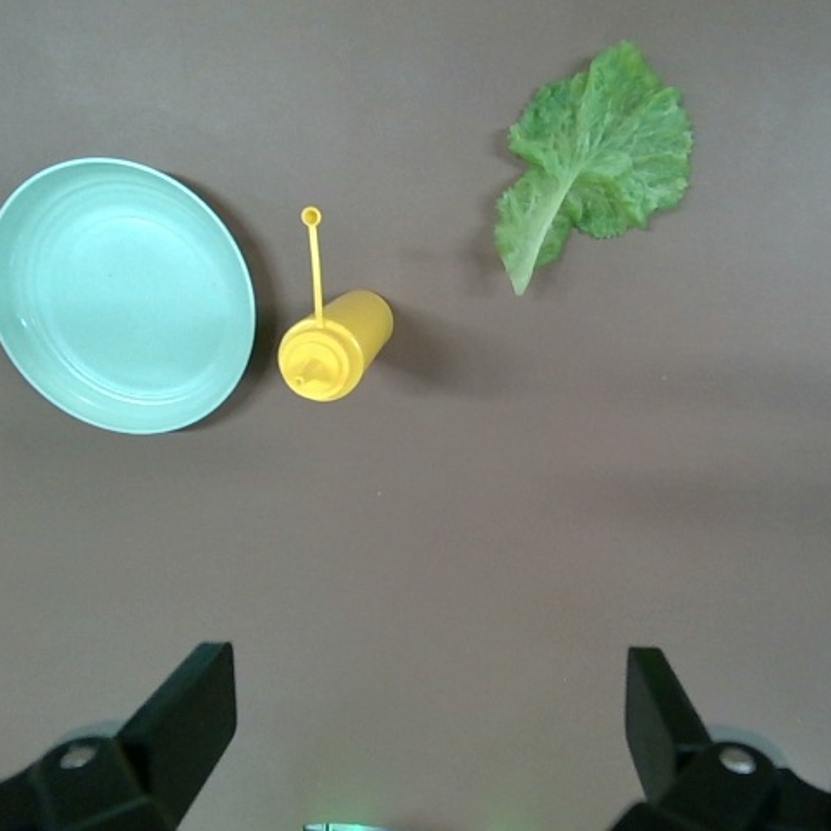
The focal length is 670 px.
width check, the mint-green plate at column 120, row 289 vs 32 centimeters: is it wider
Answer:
No.
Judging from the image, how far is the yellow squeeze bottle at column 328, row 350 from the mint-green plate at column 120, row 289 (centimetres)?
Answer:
24.2
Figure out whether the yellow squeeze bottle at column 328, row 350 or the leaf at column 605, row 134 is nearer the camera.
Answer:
yellow squeeze bottle
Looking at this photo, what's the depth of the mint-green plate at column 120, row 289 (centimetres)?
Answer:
50.0
